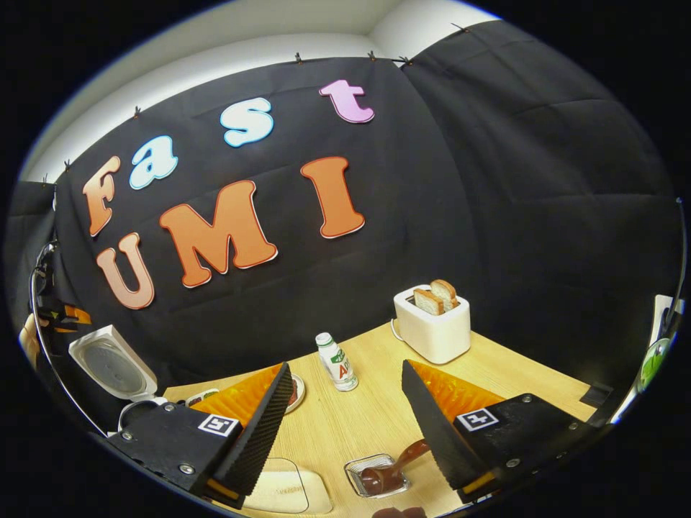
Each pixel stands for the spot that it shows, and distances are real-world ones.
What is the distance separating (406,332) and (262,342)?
0.53 metres

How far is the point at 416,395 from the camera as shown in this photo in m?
0.11

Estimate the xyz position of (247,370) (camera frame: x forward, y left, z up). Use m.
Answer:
(0.776, 0.395, -0.514)

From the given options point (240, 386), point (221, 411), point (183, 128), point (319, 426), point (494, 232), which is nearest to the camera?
point (221, 411)

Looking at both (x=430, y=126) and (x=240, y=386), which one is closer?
(x=240, y=386)

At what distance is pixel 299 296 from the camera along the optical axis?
31.22 inches

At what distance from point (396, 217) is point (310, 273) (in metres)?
0.39

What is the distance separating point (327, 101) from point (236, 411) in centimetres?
99.4

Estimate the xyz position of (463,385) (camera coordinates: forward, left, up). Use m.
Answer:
(0.094, -0.063, -0.076)

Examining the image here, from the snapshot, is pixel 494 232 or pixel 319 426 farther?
pixel 494 232

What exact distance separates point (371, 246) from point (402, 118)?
2.113 feet

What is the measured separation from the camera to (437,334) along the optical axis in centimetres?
44.2

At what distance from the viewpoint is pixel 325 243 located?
79.0 cm

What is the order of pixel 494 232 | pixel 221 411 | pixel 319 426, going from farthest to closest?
pixel 494 232 > pixel 319 426 > pixel 221 411

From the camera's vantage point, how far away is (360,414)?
383 millimetres

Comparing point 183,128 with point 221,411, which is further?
point 183,128

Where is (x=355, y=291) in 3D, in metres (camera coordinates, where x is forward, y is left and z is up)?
(0.849, -0.036, -0.134)

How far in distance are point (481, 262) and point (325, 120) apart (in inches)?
37.91

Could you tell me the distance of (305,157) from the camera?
28.31 inches

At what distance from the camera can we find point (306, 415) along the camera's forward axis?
1.351 feet

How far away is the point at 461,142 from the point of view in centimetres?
76.2

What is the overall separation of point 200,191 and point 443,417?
33.15 inches

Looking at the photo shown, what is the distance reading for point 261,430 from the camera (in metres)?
0.07
